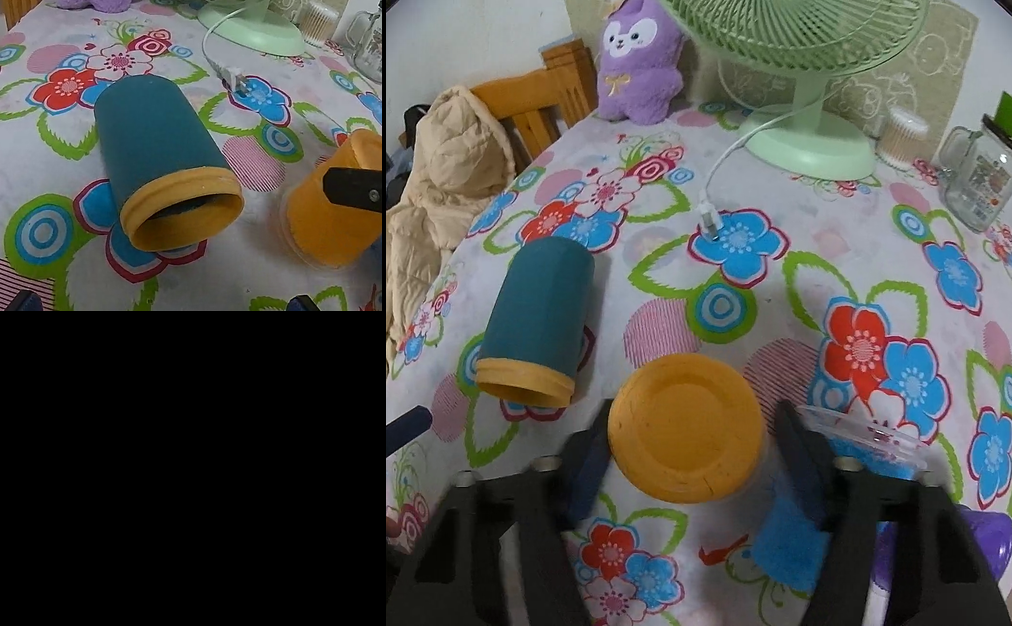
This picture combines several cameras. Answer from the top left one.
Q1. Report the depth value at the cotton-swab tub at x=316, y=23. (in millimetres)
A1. 448 mm.

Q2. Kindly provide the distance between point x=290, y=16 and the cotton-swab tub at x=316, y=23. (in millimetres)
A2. 80 mm.

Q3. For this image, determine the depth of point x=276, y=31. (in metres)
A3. 0.403 m.

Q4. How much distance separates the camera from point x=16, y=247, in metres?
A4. 0.148 m.

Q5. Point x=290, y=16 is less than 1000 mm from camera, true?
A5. Yes.

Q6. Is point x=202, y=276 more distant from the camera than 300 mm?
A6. No.

